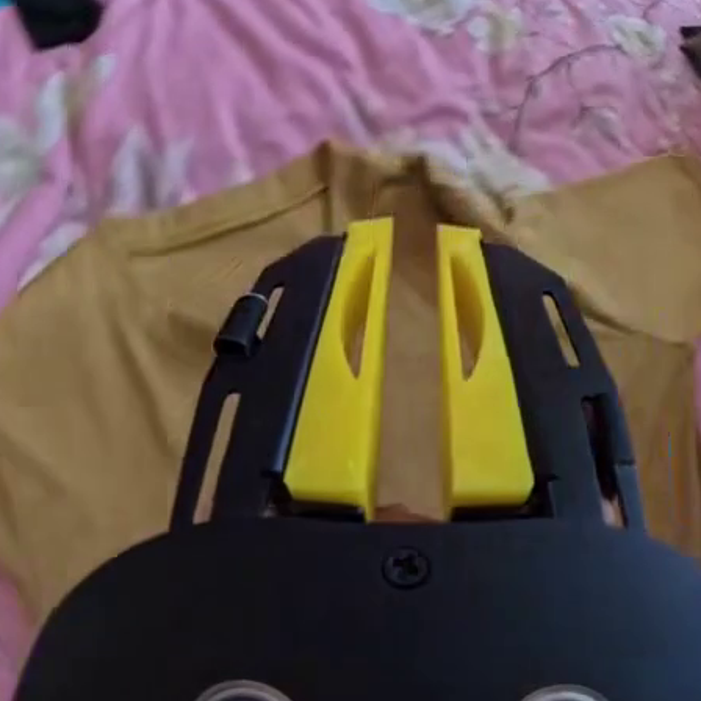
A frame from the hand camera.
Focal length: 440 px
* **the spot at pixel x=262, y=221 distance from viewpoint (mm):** 289
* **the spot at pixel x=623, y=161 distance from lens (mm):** 324
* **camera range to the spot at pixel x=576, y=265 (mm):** 293
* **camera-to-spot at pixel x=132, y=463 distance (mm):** 253
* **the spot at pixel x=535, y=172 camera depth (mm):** 314
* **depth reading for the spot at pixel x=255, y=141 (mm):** 294
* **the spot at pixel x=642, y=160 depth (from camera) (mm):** 328
